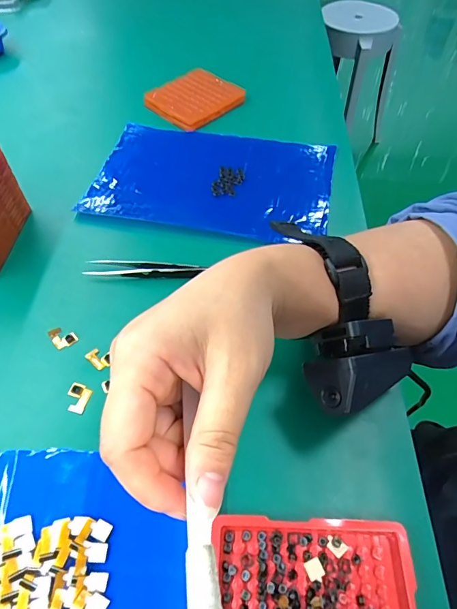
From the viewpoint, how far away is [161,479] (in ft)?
0.496

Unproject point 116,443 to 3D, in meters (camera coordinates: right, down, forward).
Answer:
(-0.041, 0.051, 0.146)

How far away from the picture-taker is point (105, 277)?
1.020 feet

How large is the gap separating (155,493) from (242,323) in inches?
2.90

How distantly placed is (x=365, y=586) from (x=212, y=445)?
12.4cm

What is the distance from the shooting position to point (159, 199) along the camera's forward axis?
357 mm

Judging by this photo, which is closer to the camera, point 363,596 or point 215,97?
point 363,596

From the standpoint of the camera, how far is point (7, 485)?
8.88 inches

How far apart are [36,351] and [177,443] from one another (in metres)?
0.149

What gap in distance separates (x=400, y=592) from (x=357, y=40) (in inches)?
55.37

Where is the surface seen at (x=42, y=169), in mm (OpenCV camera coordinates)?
(-187, -136, 398)

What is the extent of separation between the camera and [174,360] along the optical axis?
0.515 feet

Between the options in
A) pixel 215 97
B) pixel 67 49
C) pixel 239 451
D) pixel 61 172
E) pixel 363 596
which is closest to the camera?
pixel 363 596

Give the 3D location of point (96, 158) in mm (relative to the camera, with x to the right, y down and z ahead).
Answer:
(-138, -153, 413)

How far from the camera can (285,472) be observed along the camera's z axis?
0.232 metres

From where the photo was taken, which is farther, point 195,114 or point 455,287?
point 195,114

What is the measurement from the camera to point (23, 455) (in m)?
0.235

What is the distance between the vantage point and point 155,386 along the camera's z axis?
0.153 metres

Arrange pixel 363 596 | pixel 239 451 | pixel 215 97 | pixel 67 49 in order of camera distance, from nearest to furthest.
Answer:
pixel 363 596
pixel 239 451
pixel 215 97
pixel 67 49

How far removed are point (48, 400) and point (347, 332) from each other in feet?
0.624

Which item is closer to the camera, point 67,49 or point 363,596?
point 363,596

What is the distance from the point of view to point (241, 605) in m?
0.193

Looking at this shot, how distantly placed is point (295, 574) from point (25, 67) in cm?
62.5
